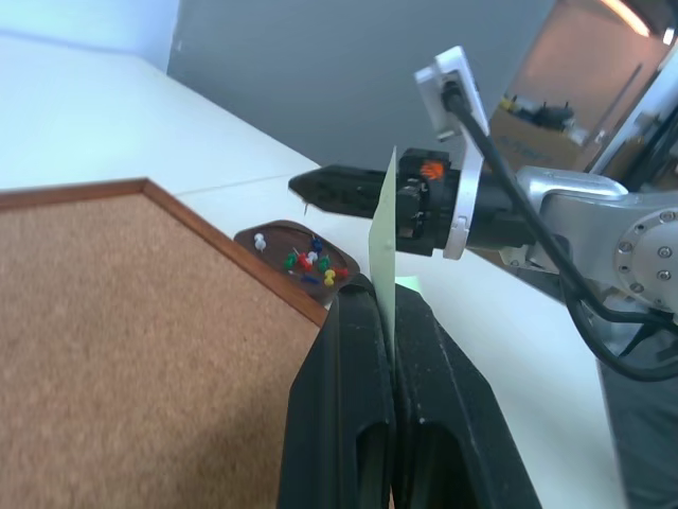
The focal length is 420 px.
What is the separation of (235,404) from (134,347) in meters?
0.056

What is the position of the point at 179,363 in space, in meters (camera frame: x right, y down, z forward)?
(-0.077, 0.051, 0.198)

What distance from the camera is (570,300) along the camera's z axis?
219 millimetres

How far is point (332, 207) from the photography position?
0.284 meters

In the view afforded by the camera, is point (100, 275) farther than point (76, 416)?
Yes

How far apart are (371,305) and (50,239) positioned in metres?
0.237

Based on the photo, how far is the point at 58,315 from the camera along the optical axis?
0.638 feet

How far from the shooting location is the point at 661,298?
0.213 metres

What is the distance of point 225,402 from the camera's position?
7.44 inches

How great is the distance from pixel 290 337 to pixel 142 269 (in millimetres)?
97

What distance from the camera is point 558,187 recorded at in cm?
24.7

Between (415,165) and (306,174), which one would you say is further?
(306,174)

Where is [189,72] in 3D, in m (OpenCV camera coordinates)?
(-0.300, -0.365, 0.821)

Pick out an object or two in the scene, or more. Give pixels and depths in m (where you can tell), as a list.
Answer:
- dark brown tray (264, 230): 0.356 m
- note (385, 228)

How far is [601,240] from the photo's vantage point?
0.227 meters

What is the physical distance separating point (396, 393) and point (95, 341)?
0.177m

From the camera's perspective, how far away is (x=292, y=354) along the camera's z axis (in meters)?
0.234

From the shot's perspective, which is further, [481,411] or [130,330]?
[130,330]
